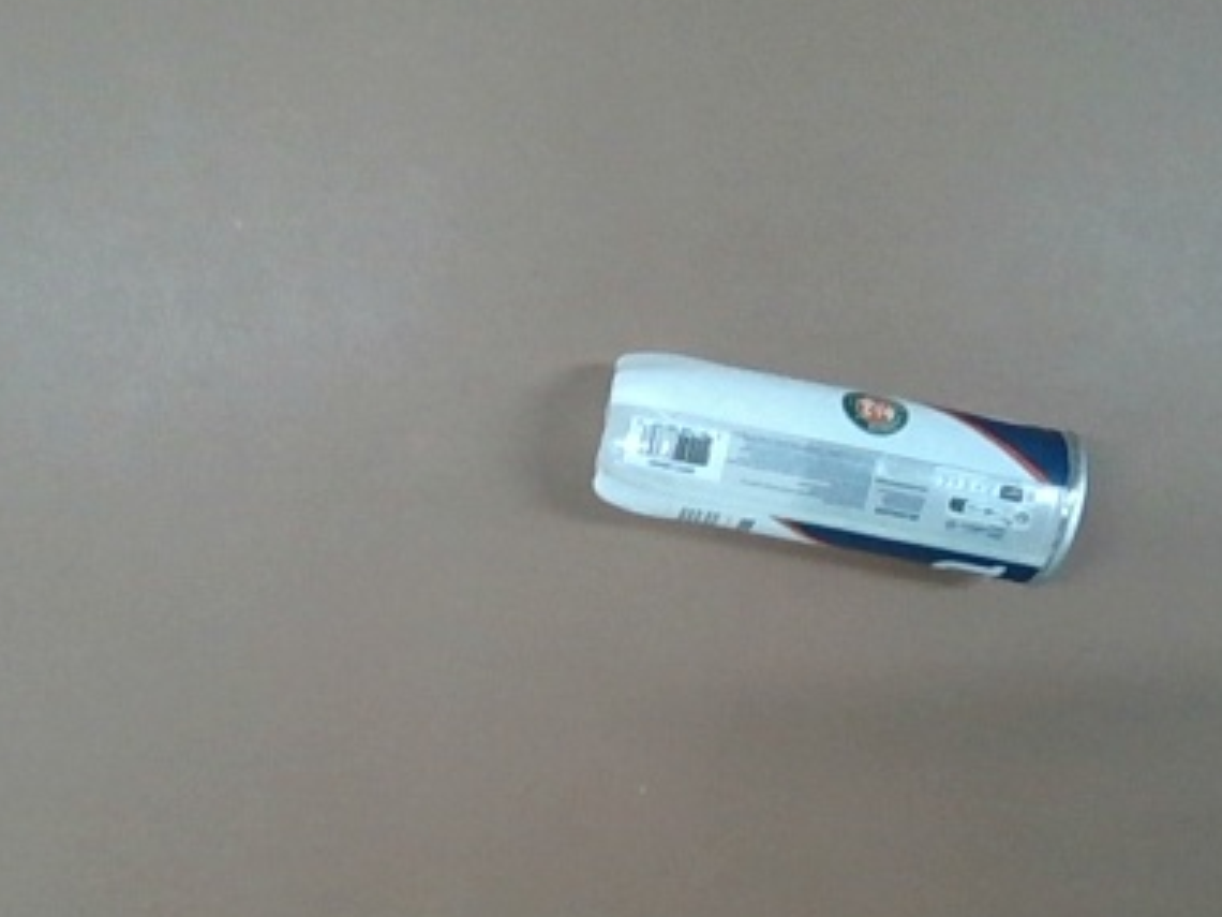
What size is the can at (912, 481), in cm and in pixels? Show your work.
Real size ≈ 21.3 cm
Edge pixels: (607, 425), (1081, 513)
Size in pixels = √((1081 - 607)² + (513 - 425)²) = 482 px
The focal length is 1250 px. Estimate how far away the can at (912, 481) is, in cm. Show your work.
Depth = focal length · real size / size in pixels = 1250 · 21.3 / 482 = 55.2 cm
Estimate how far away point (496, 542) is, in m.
0.631
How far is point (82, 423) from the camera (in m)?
0.628
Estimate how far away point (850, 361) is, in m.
0.614
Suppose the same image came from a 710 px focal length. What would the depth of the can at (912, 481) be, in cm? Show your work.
Depth = focal length · real size / size in pixels = 710 · 21.3 / 482 = 31.4 cm
